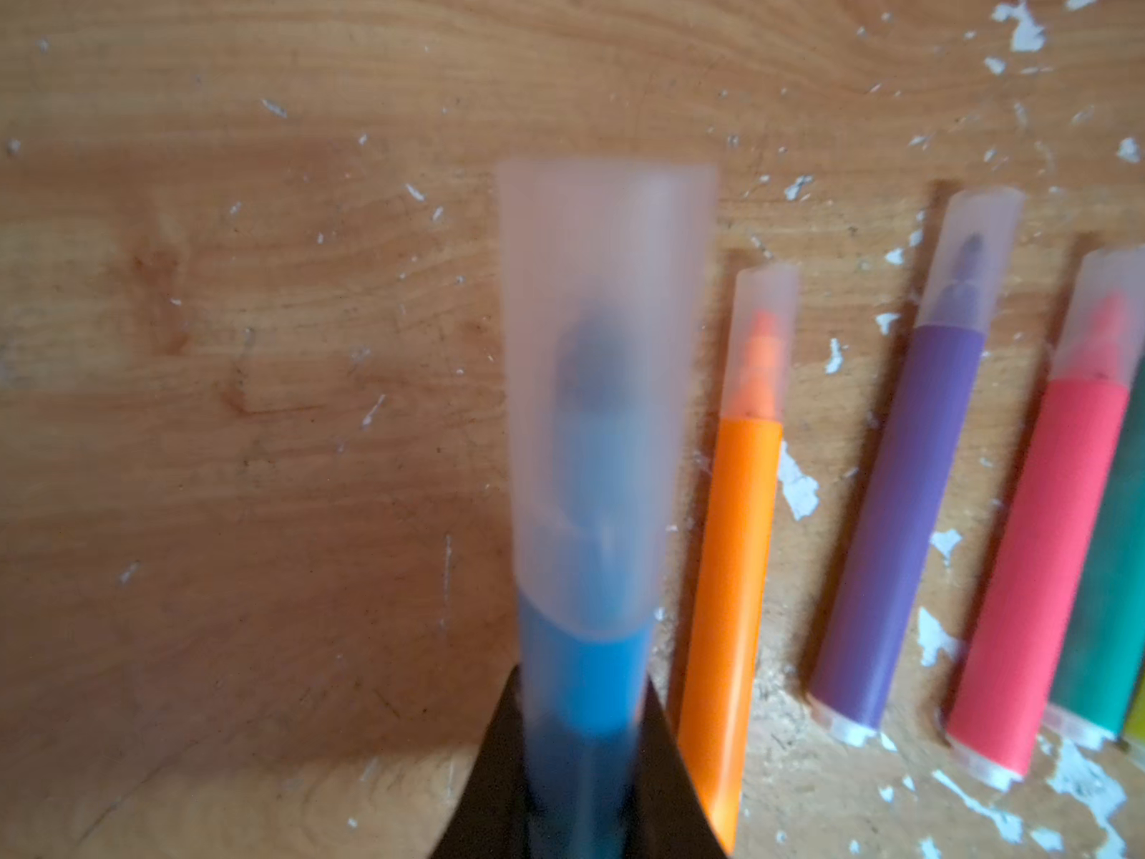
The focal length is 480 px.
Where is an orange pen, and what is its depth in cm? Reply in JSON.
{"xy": [715, 708], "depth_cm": 11.3}
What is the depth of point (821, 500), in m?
0.128
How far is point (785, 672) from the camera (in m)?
0.126
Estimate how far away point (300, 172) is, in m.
0.121
